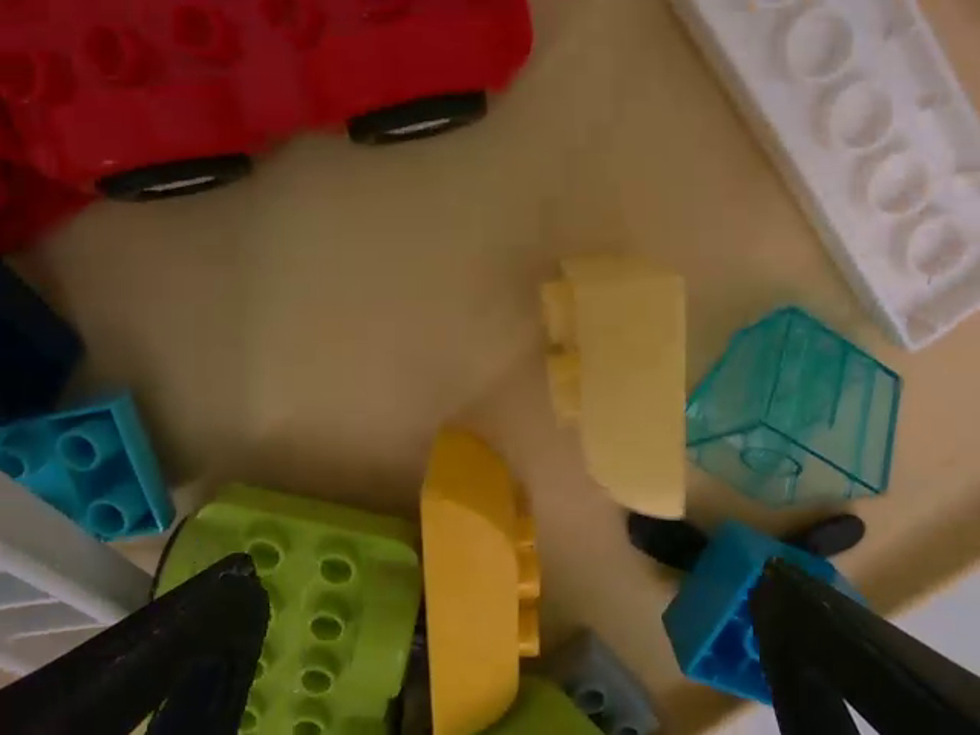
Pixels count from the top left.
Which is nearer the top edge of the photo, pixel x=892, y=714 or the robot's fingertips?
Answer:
The robot's fingertips
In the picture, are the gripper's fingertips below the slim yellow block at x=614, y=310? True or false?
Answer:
True
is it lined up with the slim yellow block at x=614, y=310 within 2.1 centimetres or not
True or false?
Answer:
False
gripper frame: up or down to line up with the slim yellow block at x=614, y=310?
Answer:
Up
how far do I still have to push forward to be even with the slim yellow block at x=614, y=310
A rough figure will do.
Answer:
3 centimetres
